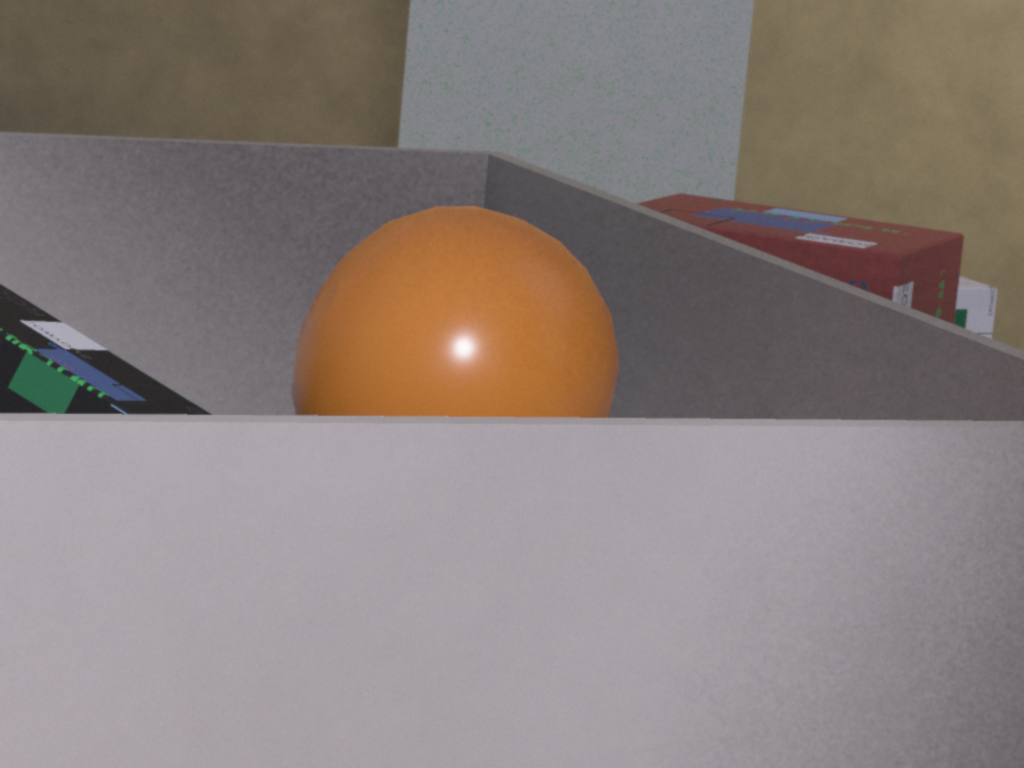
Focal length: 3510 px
Of the spot at pixel (917, 433) and the spot at pixel (117, 119), the one with the larger depth is the spot at pixel (117, 119).
Looking through the camera, the spot at pixel (1006, 326) is about 147.8 inches away.
In this photo, of the spot at pixel (303, 414) and the spot at pixel (243, 604), the one closer to the camera is the spot at pixel (243, 604).
From the camera's viewpoint, the farther of the spot at pixel (514, 554) and the spot at pixel (993, 345) is the spot at pixel (993, 345).
